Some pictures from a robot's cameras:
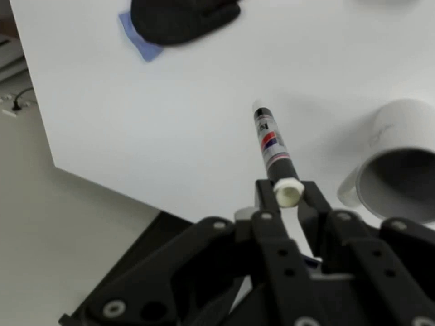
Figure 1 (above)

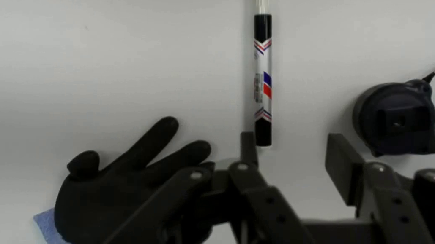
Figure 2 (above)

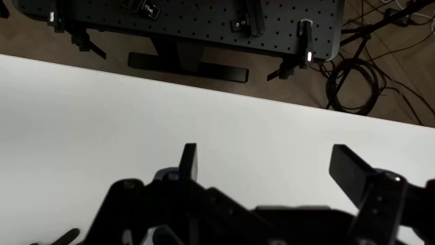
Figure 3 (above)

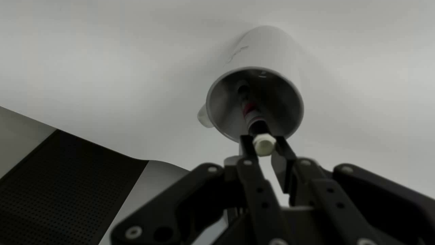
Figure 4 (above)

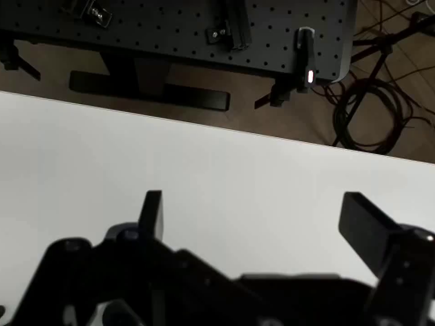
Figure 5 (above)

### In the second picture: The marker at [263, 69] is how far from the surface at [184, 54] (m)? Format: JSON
{"value_m": 0.07}

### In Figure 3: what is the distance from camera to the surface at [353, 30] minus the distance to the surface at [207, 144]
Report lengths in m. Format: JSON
{"value_m": 0.67}

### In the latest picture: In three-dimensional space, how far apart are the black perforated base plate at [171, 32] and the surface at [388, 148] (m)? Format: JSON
{"value_m": 1.35}

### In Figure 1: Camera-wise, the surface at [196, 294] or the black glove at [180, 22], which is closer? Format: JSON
{"value": "surface at [196, 294]"}

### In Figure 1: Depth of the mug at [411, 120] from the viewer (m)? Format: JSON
{"value_m": 0.32}

